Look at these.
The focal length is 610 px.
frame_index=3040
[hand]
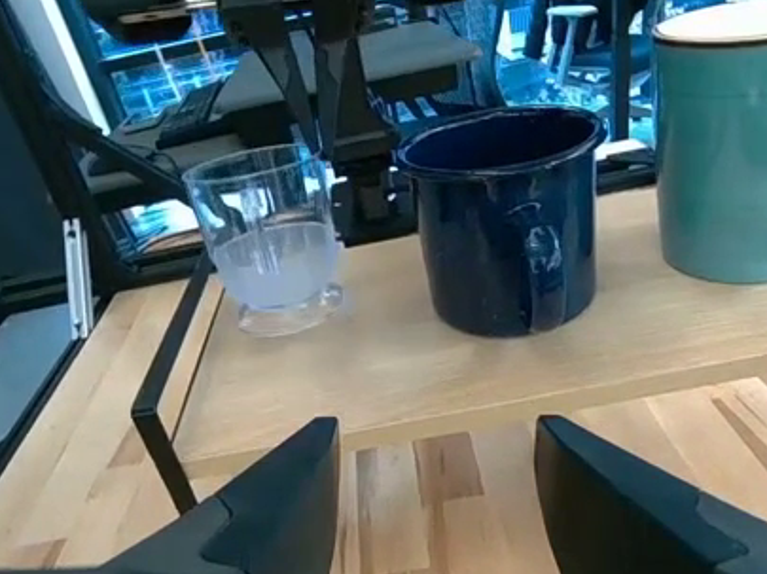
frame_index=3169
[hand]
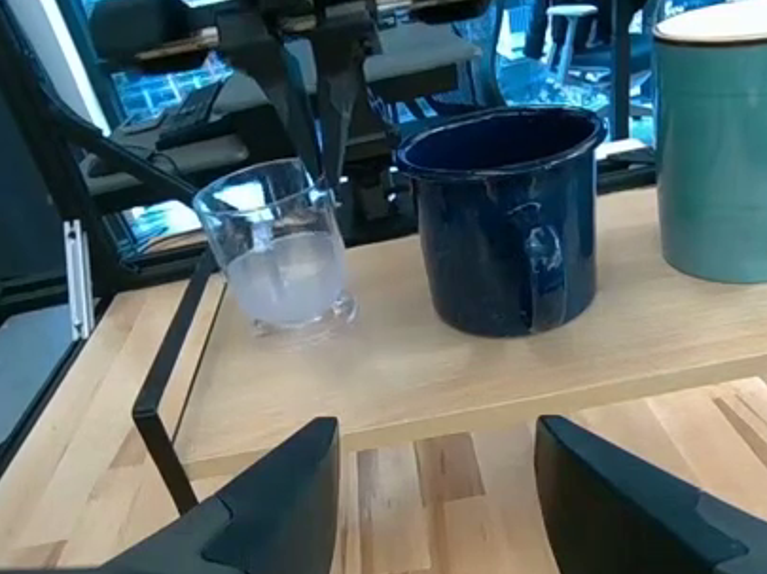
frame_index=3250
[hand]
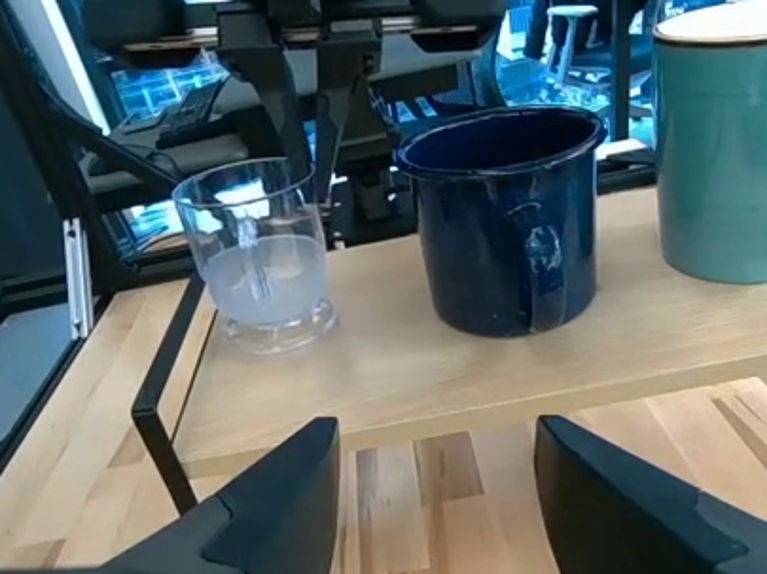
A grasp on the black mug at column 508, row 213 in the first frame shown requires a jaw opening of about 8.4cm.
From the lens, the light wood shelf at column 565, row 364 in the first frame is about 28.6cm away.
